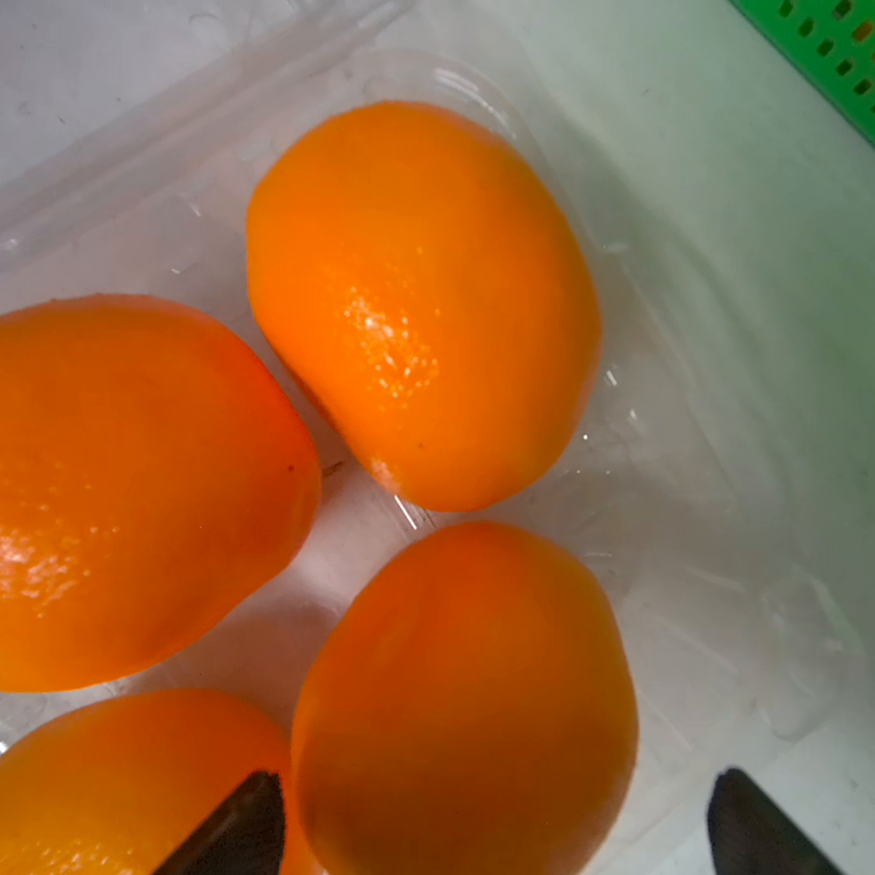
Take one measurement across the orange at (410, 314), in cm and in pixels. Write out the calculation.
Real size ≈ 5.5 cm
Opposite edges: (309, 391), (556, 205)
Apparent size = √((556 − 309)² + (391 − 205)²) = 309 px
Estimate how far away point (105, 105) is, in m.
0.146
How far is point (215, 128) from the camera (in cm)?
15.0
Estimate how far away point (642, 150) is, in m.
0.165
